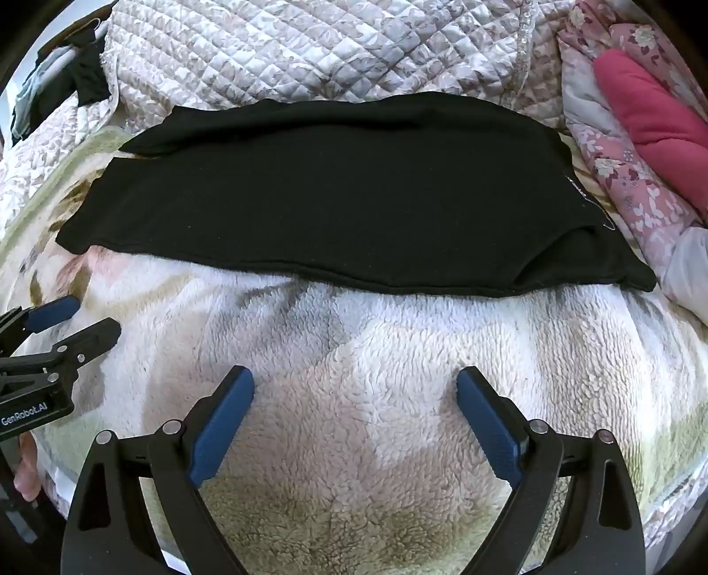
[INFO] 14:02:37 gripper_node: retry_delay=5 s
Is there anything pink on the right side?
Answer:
Yes, there is pink bedding on the right.
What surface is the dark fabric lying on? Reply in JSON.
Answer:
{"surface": "fluffy blanket"}
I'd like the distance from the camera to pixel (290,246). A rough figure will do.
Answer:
approx. 15 centimetres
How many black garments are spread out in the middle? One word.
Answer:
One
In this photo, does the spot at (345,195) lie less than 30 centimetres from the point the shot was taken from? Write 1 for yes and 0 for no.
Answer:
1
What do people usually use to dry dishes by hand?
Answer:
A tea towel
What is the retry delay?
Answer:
5 seconds
